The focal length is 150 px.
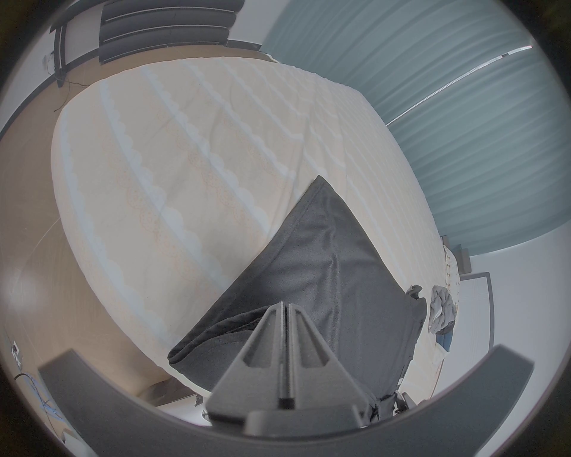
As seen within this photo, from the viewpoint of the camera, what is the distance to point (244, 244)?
0.523ft

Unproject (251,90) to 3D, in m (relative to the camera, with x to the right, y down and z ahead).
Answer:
(-0.065, -0.263, 0.228)

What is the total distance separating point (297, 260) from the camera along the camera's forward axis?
0.180m

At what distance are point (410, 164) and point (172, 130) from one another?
165.3 centimetres

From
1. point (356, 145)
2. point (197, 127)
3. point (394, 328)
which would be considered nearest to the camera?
point (197, 127)

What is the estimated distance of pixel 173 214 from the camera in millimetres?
128

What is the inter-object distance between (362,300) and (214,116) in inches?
14.22

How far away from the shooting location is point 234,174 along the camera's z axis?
0.172 m

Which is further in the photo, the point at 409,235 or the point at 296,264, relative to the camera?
the point at 409,235

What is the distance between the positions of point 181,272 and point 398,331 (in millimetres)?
463

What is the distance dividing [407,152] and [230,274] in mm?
1620

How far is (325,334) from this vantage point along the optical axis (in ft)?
0.577

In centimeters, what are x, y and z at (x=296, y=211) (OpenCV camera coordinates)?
(1.4, -2.2, 19.7)

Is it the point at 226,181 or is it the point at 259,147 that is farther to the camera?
the point at 259,147

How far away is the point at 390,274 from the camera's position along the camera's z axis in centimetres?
29.7

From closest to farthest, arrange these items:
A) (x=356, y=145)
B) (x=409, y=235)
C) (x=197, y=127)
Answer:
(x=197, y=127) < (x=356, y=145) < (x=409, y=235)

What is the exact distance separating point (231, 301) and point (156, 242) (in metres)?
0.089

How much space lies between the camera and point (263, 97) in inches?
9.44

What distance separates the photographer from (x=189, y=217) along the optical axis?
136 millimetres

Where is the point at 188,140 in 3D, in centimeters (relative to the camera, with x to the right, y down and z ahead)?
(-11.6, -10.6, 15.0)

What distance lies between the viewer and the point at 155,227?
11.7cm

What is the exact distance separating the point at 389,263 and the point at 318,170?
0.265m

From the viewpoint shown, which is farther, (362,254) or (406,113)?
(406,113)
